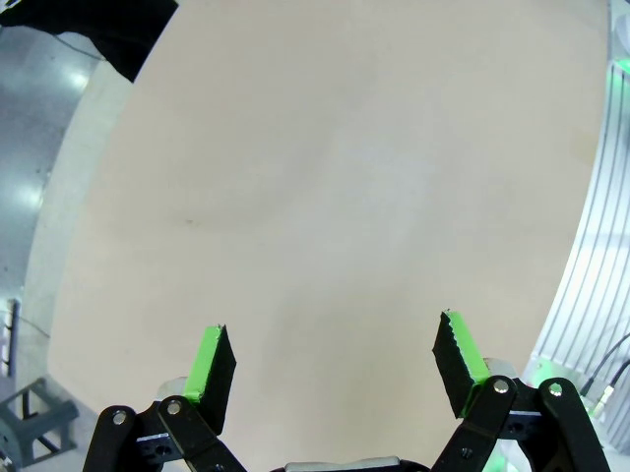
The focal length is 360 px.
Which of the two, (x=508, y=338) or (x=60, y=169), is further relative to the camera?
(x=60, y=169)

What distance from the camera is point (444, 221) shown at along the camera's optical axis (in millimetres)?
369

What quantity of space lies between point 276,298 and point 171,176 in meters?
0.195

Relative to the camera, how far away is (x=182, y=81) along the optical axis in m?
0.411

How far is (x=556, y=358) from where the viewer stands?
0.473 meters

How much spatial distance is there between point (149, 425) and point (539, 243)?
412 millimetres

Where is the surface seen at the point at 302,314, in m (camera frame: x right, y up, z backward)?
(-0.013, -0.080, -0.386)

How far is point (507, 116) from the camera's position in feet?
1.188

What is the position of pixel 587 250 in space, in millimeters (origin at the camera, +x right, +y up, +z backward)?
(456, -15, -476)

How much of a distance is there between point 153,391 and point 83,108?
1.653 m

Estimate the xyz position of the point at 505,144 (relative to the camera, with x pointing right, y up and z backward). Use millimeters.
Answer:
(220, 112, -362)

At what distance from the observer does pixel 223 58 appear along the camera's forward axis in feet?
1.328

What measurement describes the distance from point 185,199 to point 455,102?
1.104ft

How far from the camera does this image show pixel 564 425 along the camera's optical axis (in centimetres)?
6.9

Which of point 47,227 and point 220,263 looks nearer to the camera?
point 220,263

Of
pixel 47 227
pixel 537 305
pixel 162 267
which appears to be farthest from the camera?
pixel 47 227

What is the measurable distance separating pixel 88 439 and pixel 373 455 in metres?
1.892

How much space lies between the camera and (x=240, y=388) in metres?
0.392

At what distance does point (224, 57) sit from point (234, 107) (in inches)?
3.01

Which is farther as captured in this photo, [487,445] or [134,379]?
[134,379]

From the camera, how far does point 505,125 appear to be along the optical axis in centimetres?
36.2

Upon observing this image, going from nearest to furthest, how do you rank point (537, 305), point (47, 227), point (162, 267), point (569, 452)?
1. point (569, 452)
2. point (537, 305)
3. point (162, 267)
4. point (47, 227)

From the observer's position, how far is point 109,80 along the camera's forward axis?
4.685 ft
